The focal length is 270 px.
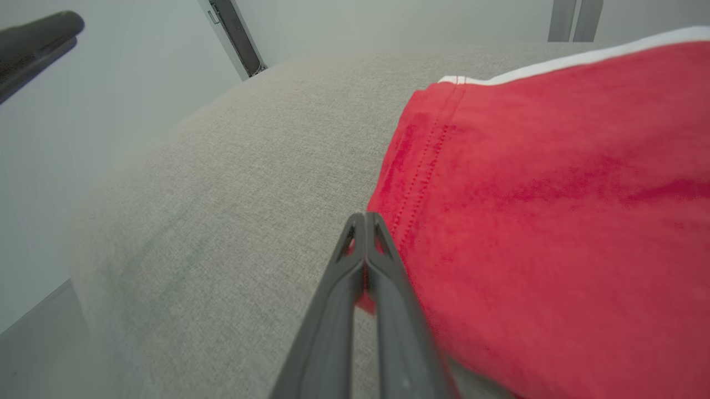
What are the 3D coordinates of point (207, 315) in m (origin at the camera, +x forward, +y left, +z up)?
(0.165, 0.088, -0.071)

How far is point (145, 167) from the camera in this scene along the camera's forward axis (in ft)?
1.107

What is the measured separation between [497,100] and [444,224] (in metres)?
0.071

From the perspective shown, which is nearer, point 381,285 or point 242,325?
point 381,285

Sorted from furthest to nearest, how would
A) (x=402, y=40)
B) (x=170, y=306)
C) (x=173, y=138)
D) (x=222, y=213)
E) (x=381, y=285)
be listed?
(x=402, y=40) > (x=173, y=138) > (x=222, y=213) > (x=170, y=306) > (x=381, y=285)

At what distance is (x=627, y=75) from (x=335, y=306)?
0.494 feet

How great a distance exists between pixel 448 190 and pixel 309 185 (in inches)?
4.83

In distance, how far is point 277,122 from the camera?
299 mm

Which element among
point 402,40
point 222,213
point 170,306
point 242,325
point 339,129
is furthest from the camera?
point 402,40

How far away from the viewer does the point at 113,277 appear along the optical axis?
0.737 feet

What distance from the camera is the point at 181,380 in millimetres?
147

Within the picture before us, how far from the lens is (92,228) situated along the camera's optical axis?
28.7cm

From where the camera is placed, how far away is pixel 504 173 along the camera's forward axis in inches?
4.00

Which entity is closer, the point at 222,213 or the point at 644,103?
the point at 644,103

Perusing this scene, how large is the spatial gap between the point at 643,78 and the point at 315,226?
0.175 meters

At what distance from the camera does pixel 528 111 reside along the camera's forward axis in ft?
0.387

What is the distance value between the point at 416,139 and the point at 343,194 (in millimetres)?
79

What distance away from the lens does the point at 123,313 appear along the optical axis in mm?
196

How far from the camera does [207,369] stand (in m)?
0.144

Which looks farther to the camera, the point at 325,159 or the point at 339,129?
the point at 339,129

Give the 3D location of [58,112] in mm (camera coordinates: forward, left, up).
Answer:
(611, 689, 201)

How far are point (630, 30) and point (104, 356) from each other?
31.04 inches

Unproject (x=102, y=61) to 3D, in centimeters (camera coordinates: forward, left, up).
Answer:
(63.9, 60.7, 33.2)
